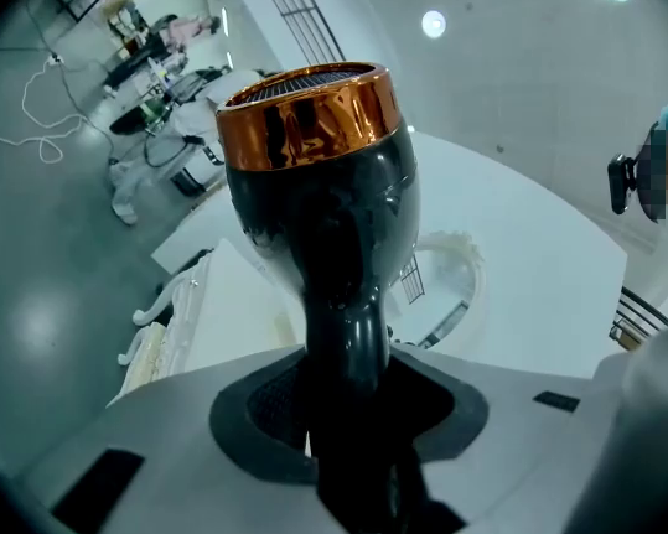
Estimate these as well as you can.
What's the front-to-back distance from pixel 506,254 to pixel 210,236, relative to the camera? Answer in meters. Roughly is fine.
0.7 meters
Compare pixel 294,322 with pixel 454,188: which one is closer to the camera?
pixel 294,322
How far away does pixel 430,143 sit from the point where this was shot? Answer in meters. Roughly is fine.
1.7 meters
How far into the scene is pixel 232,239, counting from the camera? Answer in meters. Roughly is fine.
1.3 meters
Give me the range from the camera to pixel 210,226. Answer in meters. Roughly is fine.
1.2 meters
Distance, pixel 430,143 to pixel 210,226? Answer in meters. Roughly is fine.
2.4 meters
